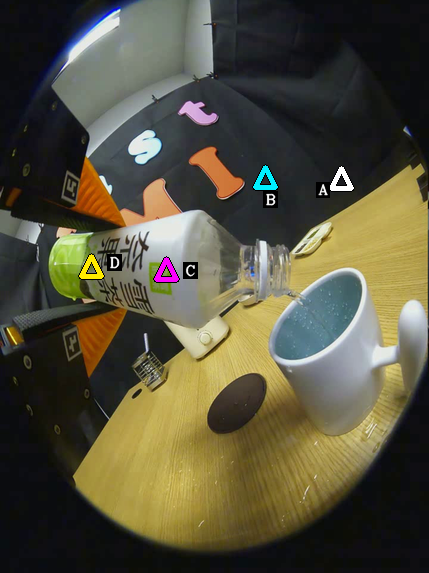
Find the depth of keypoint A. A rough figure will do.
Roughly 81 cm
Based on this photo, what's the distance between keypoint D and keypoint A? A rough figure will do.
Roughly 137 cm
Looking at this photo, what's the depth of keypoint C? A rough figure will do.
Roughly 8 cm
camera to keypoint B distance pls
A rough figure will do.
Roughly 78 cm
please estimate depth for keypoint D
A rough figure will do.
Roughly 9 cm
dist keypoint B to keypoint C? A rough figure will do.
Roughly 91 cm
